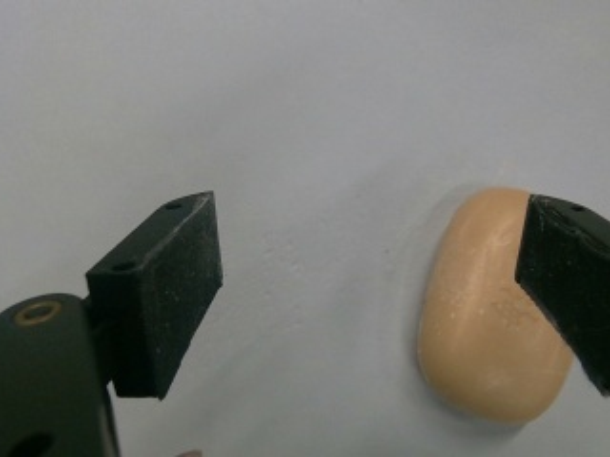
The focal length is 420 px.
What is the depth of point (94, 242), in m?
0.169
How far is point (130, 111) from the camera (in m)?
0.191
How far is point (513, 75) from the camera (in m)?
0.218
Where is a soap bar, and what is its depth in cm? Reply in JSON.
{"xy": [496, 357], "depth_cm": 14.6}
